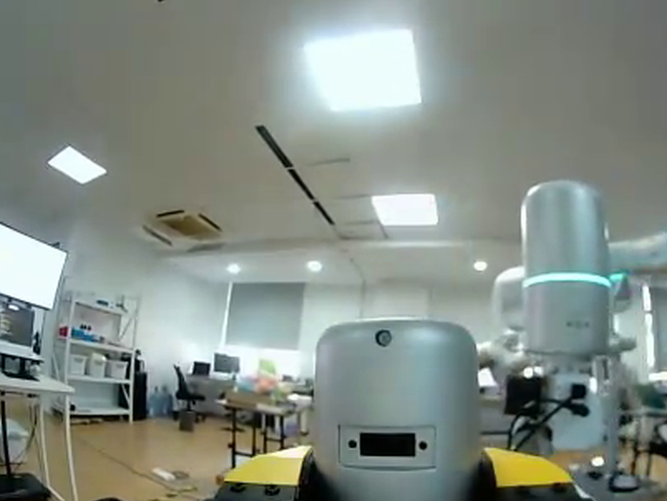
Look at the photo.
Behind point (170, 47), at a greater camera distance, sits point (450, 155), by 3 feet.
Out of point (213, 259) and point (214, 282), closest to the camera is point (213, 259).
Given point (148, 126) and point (201, 175), the farther one from the lens is point (201, 175).
The distance between the lens and point (108, 327) is 14 feet.
